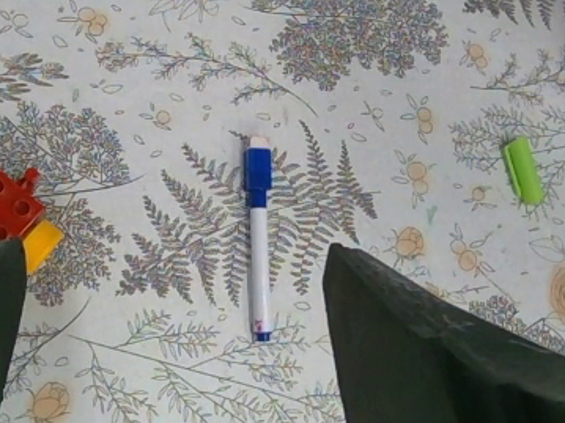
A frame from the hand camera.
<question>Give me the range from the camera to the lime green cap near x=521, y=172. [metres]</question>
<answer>Its depth is about 0.439 metres.</answer>
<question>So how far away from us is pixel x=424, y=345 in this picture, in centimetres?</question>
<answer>Close to 9.4 centimetres.</answer>
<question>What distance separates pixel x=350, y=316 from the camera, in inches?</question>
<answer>About 5.2 inches.</answer>
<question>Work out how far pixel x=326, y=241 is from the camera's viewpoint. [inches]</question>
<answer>Roughly 15.5 inches from the viewpoint.</answer>
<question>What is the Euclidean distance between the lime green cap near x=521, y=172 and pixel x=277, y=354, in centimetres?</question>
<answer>The distance is about 19.1 centimetres.</answer>
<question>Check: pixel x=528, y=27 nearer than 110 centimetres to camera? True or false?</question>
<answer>true</answer>
